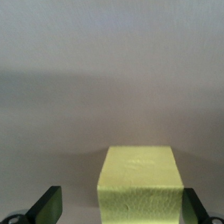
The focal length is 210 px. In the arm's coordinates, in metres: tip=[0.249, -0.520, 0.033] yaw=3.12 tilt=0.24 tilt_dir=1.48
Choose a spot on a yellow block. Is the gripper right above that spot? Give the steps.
Yellow block: at (139, 195)
Spot straight below the gripper: (122, 198)
Offset right in the picture ≈ 0.015 m
Offset up in the picture ≈ 0.019 m
Picture right, in the arm's axes = (cos(yaw), sin(yaw)) = (cos(3.12), sin(3.12)) = (-1.000, 0.022)
Picture up, in the arm's axes = (-sin(yaw), cos(yaw)) = (-0.022, -1.000)
Move = offset right × picture right + offset up × picture up = 0.015 × (-1.000, 0.022) + 0.019 × (-0.022, -1.000) = (-0.015, -0.019) m
New position = tip + move = (0.249, -0.520) + (-0.015, -0.019) = (0.234, -0.539) m
Distance to move = √((-0.015)² + (-0.019)²) = 0.024 m
Lined up (within 0.02 m)? 0.024 ≥ 0.02, so no
